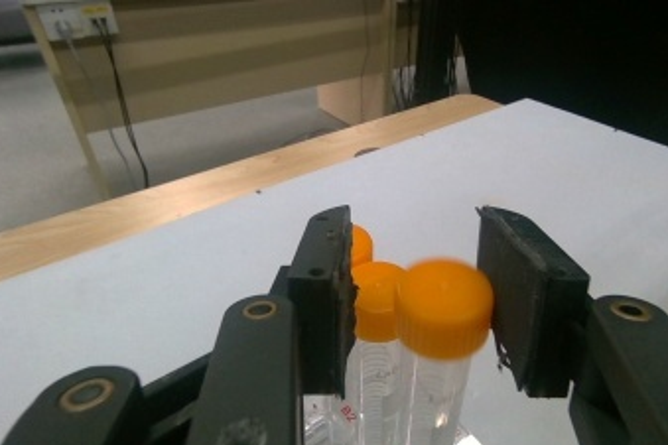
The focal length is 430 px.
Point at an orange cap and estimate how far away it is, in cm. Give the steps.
Location: (444, 292)
Opposite edges: (444, 260), (444, 359)
Span in pixels = 359 - 260 = 99 px
Physical span ~ 2.2 cm
Depth = focal length * physical span / span in pixels = 430 * 2.2 / 99 = 9.6 cm
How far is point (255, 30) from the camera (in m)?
1.432
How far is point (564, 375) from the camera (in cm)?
7.9
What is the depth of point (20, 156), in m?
1.935
